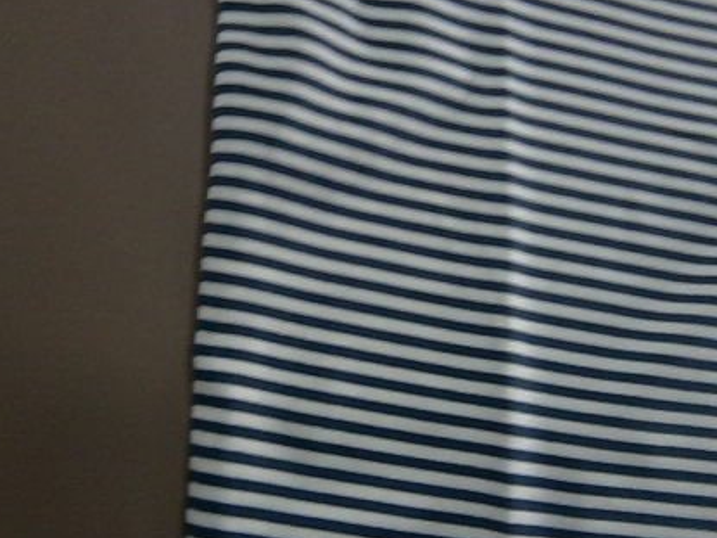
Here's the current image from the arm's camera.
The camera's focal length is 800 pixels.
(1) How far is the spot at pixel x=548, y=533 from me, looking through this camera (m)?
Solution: About 0.218 m from the camera.
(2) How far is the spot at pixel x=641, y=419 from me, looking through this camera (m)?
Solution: About 0.228 m from the camera.
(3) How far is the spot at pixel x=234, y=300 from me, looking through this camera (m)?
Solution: About 0.206 m from the camera.
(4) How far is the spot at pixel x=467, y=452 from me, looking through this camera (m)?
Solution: About 0.216 m from the camera.
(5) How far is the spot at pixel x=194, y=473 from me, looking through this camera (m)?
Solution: About 0.200 m from the camera.
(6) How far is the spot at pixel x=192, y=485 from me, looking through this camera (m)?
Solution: About 0.199 m from the camera.
